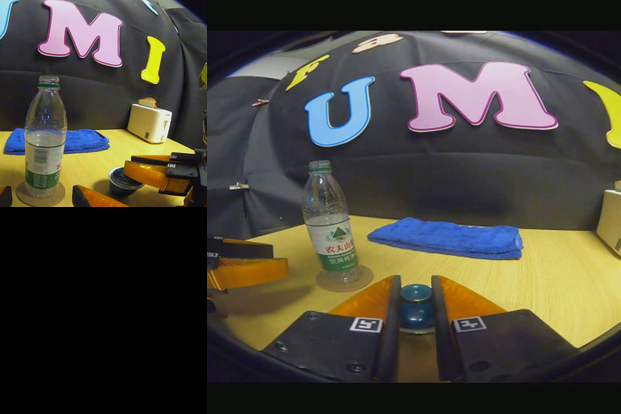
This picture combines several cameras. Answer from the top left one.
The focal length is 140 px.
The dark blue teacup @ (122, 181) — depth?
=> Roughly 21.6 centimetres from the viewpoint.
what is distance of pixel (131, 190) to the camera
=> Maybe 20.5 centimetres.
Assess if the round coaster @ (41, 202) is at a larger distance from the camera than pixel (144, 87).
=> no
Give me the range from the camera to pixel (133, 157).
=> The camera is 26.4 centimetres from pixel (133, 157).
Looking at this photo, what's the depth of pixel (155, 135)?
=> 60.1 centimetres or so.
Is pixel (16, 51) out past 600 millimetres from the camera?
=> no
